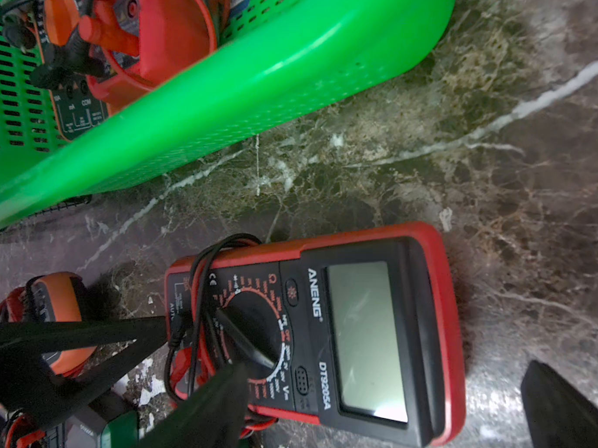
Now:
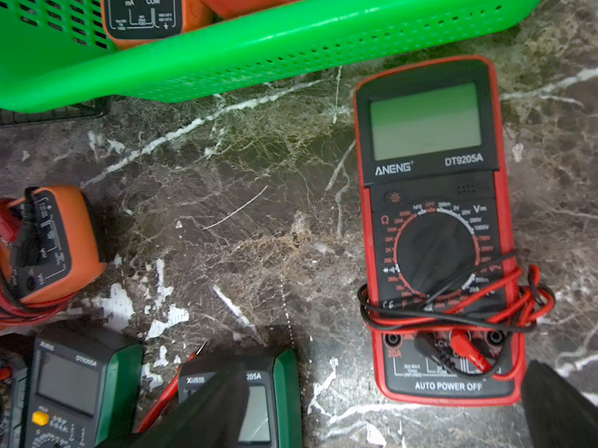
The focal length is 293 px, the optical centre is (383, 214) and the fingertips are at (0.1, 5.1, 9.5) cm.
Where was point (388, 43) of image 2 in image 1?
[271, 117]
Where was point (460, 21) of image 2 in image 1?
[326, 85]
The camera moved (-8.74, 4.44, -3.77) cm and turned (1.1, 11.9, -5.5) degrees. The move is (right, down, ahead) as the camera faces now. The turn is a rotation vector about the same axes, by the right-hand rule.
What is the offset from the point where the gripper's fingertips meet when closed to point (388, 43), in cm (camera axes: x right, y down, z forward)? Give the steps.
Same point in image 1: (271, 117)
Lens distortion: small
Without the rotation = (271, 117) rotated by (-1.1, -11.9, 5.5) degrees = (206, 99)
Shift in x = 206 − 388 = -182 px
Pixels from centre = 206 − 383 = -177 px
Depth = (focal length × move right − pixels from centre × move ahead) ÷ shift = (293 × (-8.74) − (-177) × (-3.77)) ÷ (-182) = (-2560.82 − 667.29) ÷ (-182) = -3228.11 ÷ (-182) = 17.7 cm
Right of the camera ≈ 0.3 cm
Down from the camera ≈ -9.7 cm
From the fingertips = (right, down, depth) − fingertips = (0.3, -9.7, 17.7) − (0.1, 5.1, 9.5) = (0.2, -14.8, 8.2) cm
Would closing now pinch that exact spot? no
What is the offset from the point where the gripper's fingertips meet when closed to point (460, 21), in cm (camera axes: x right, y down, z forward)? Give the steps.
Same point in image 1: (326, 85)
Lens distortion: small
Without the rotation = (326, 85) rotated by (-1.1, -11.9, 5.5) degrees = (274, 76)
Shift in x = 274 − 460 = -186 px
Pixels from centre = 274 − 383 = -109 px
Depth = (focal length × move right − pixels from centre × move ahead) ÷ shift = (293 × (-8.74) − (-109) × (-3.77)) ÷ (-186) = (-2560.82 − 410.93) ÷ (-186) = -2971.75 ÷ (-186) = 16.0 cm
Right of the camera ≈ 4.2 cm
Down from the camera ≈ -9.8 cm
From the fingertips = (right, down, depth) − fingertips = (4.2, -9.8, 16.0) − (0.1, 5.1, 9.5) = (4.1, -14.9, 6.5) cm
Would closing now pinch that exact spot? no
